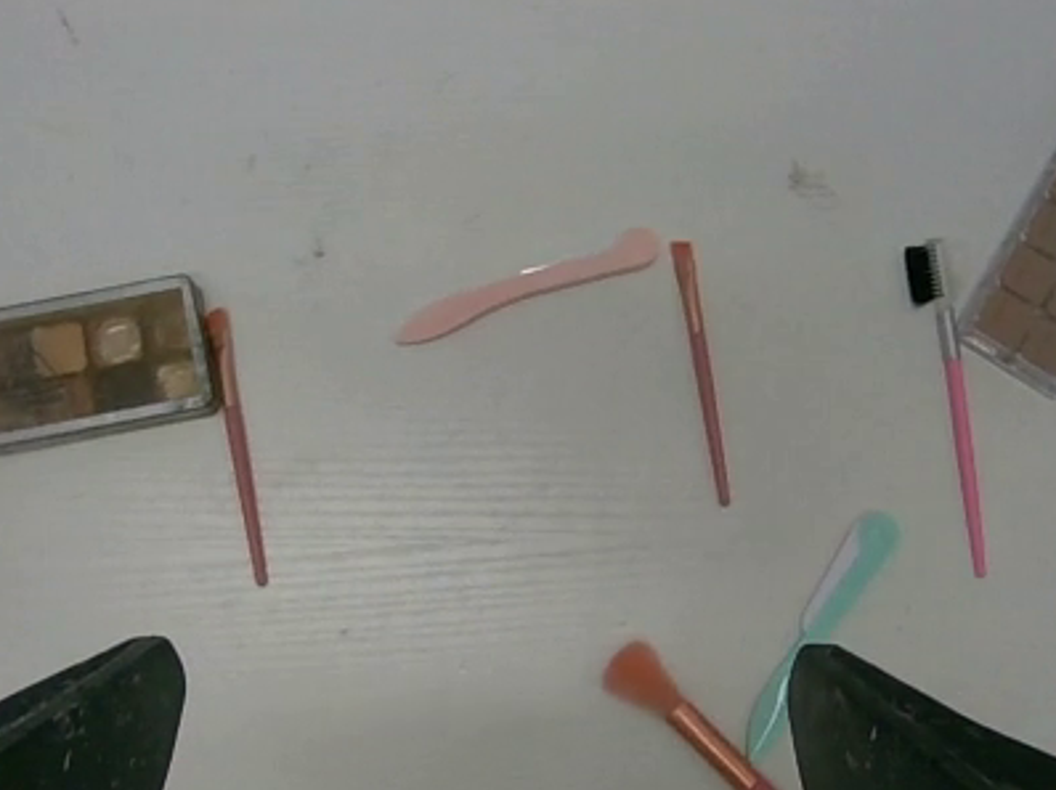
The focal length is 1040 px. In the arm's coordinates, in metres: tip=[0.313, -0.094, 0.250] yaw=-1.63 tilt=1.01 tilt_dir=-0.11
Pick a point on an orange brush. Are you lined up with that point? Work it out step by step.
Orange brush: at (701, 738)
Going straight down, the gripper lands at: (462, 670)
Error right in the picture: about 0.087 m
Error up in the picture: about -0.024 m
Picture right, in the arm's axes = (cos(yaw), sin(yaw)) = (cos(-1.63), sin(-1.63)) = (-0.059, -0.998)
Picture up, in the arm's axes = (-sin(yaw), cos(yaw)) = (0.998, -0.059)
Move = error right * picture right + error up * picture up = 0.087 * (-0.059, -0.998) + (-0.024) * (0.998, -0.059) = (-0.029, -0.085) m
Target = tip + move = (0.313, -0.094) + (-0.029, -0.085) = (0.284, -0.179) m
Distance to move = sqrt((-0.029)^2 + (-0.085)^2) = 0.090 m
Lined up (within 0.02 m)? 0.090 >= 0.02, so no
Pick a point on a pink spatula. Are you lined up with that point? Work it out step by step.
Pink spatula: at (529, 292)
Going straight down, the gripper lands at: (462, 670)
Error right in the picture: about 0.024 m
Error up in the picture: about 0.142 m
Picture right, in the arm's axes = (cos(yaw), sin(yaw)) = (cos(-1.63), sin(-1.63)) = (-0.059, -0.998)
Picture up, in the arm's axes = (-sin(yaw), cos(yaw)) = (0.998, -0.059)
Move = error right * picture right + error up * picture up = 0.024 * (-0.059, -0.998) + 0.142 * (0.998, -0.059) = (0.140, -0.032) m
Target = tip + move = (0.313, -0.094) + (0.140, -0.032) = (0.453, -0.126) m
Distance to move = sqrt(0.140^2 + (-0.032)^2) = 0.144 m
Lined up (within 0.02 m)? 0.144 >= 0.02, so no
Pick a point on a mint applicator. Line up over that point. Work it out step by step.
Mint applicator: at (821, 611)
Going straight down, the gripper lands at: (462, 670)
Error right in the picture: about 0.134 m
Error up in the picture: about 0.022 m
Picture right, in the arm's axes = (cos(yaw), sin(yaw)) = (cos(-1.63), sin(-1.63)) = (-0.059, -0.998)
Picture up, in the arm's axes = (-sin(yaw), cos(yaw)) = (0.998, -0.059)
Move = error right * picture right + error up * picture up = 0.134 * (-0.059, -0.998) + 0.022 * (0.998, -0.059) = (0.014, -0.135) m
Target = tip + move = (0.313, -0.094) + (0.014, -0.135) = (0.327, -0.229) m
Distance to move = sqrt(0.014^2 + (-0.135)^2) = 0.136 m
Already lined up (within 0.02 m)? 0.136 >= 0.02, so no
